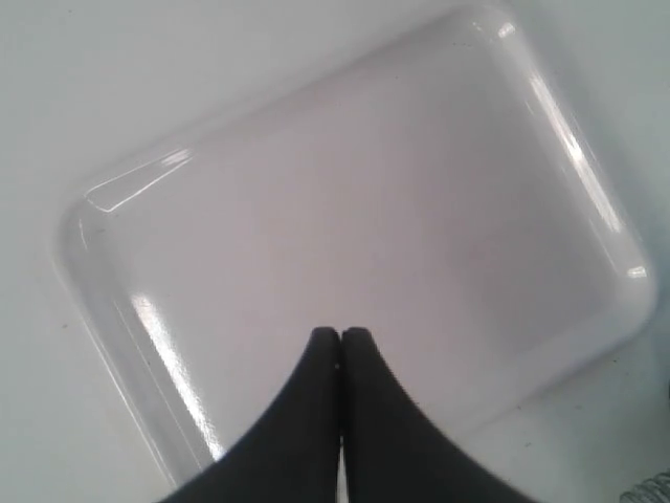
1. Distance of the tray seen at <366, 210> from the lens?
10.6 inches
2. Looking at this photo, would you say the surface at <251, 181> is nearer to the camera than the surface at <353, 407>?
no
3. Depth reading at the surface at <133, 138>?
10.5 inches
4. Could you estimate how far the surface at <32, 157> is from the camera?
10.5 inches
